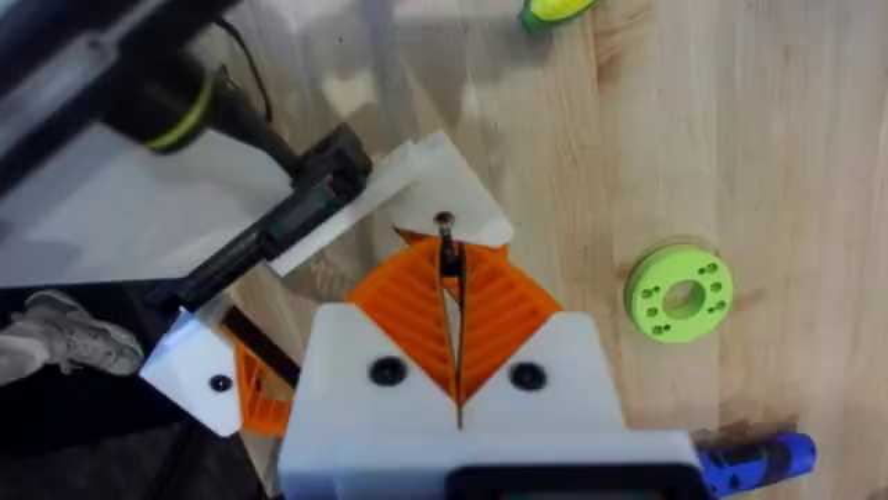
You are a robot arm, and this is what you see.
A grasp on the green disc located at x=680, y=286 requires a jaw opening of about 9 centimeters.
